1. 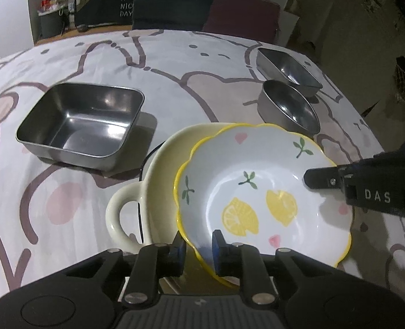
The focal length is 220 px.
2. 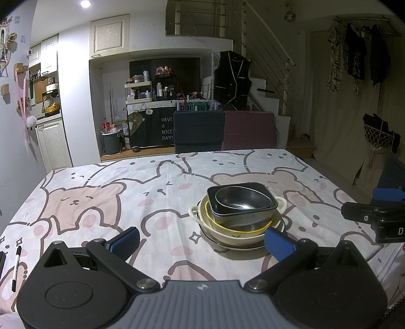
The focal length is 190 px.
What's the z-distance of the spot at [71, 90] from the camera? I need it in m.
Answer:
1.608
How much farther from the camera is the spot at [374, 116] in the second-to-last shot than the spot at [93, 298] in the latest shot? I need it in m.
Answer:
1.753
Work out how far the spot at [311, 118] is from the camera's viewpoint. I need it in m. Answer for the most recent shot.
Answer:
2.753
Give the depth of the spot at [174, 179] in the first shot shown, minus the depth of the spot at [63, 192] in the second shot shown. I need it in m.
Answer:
-0.388
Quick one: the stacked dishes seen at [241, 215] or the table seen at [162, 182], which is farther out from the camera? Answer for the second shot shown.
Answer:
table
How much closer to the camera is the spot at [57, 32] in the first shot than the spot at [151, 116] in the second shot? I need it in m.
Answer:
0.791
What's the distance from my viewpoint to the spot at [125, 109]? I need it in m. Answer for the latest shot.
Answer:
2.297
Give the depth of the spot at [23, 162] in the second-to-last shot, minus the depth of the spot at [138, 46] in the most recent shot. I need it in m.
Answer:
-1.360
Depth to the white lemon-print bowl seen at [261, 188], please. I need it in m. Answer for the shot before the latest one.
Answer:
0.196
